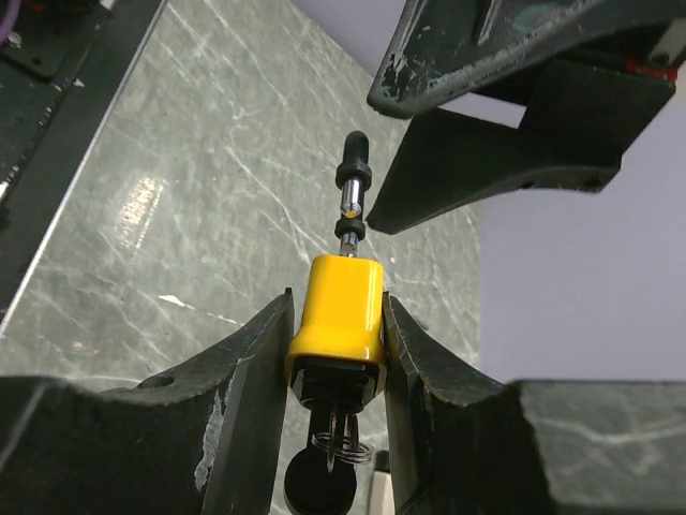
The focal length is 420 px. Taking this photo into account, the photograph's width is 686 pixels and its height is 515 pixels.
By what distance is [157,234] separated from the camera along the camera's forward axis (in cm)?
42.0

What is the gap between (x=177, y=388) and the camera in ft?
0.236

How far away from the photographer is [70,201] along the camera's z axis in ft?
1.218

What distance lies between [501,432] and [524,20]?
0.406 ft

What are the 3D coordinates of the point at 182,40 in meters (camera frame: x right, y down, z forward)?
(-0.198, -0.253, 0.492)

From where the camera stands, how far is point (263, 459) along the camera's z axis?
3.93 inches

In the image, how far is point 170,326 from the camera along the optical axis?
409 millimetres

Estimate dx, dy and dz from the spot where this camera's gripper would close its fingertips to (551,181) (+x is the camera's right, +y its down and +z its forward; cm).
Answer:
(10.2, -5.4, 5.2)

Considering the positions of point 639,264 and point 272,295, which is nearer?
point 272,295

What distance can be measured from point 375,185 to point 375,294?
58.1 centimetres

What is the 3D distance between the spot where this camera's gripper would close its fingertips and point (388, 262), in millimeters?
527

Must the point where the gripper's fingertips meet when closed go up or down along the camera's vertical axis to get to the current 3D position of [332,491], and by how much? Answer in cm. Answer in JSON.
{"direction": "down", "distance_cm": 4.2}

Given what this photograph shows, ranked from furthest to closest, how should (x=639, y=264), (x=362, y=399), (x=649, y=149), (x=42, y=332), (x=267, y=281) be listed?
(x=649, y=149), (x=639, y=264), (x=267, y=281), (x=42, y=332), (x=362, y=399)

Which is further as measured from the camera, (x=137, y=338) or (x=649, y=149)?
(x=649, y=149)

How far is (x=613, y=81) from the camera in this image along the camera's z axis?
0.166 metres

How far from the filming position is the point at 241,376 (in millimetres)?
82

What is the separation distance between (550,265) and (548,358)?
0.569 feet

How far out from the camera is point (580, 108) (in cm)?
18.1

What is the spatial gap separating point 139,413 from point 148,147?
1.484ft

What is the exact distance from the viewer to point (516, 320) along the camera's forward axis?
0.789m

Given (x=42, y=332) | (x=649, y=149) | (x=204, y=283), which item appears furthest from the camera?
(x=649, y=149)

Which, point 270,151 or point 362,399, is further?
point 270,151

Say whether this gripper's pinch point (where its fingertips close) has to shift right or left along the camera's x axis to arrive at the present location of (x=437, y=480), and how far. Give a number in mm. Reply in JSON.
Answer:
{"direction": "right", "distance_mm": 18}

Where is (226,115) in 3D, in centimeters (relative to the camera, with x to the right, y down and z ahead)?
(-15.2, -17.1, 51.3)

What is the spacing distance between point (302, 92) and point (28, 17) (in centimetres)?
33.0

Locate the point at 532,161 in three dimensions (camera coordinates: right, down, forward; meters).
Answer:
(0.083, -0.043, 0.191)

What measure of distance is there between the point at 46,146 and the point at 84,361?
19.2 centimetres
